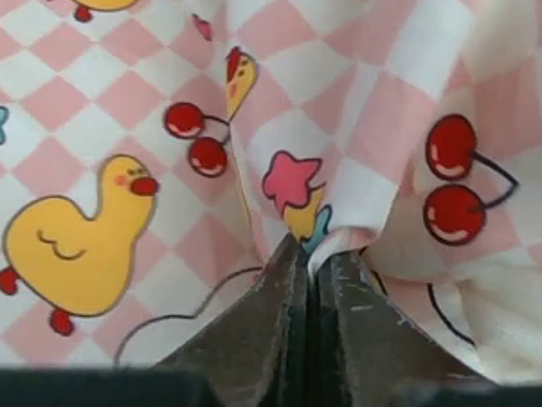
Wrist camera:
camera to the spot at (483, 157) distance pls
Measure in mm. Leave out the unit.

140

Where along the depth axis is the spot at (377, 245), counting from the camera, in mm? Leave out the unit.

145

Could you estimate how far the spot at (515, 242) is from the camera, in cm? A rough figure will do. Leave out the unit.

14

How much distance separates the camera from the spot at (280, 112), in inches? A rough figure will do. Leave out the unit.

6

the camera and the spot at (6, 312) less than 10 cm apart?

No

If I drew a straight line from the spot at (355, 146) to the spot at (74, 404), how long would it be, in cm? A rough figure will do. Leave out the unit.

10

